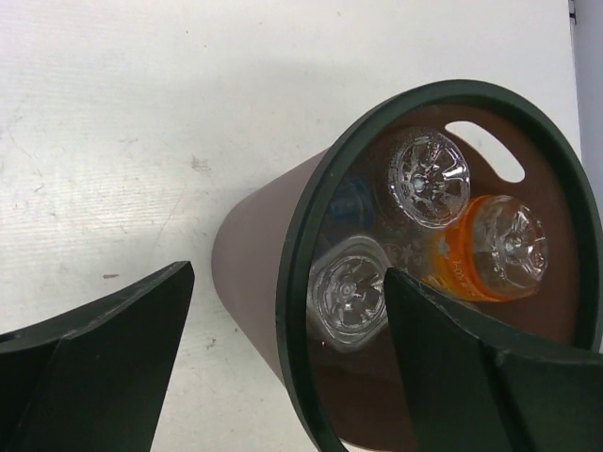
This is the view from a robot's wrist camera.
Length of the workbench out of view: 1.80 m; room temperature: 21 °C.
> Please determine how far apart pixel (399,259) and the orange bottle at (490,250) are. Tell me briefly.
My estimate is 50 mm.
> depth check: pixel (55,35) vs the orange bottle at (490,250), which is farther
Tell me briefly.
Pixel (55,35) is further away.
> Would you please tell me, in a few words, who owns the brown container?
Can't tell from the photo.
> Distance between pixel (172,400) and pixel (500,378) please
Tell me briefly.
roughly 348 mm
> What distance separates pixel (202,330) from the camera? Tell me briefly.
357 mm or so.
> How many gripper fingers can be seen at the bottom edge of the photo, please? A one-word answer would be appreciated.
Two
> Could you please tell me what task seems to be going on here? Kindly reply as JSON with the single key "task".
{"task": "putting plastic bottles into a bin or taking them out"}
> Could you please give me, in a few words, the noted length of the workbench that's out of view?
1.80 m
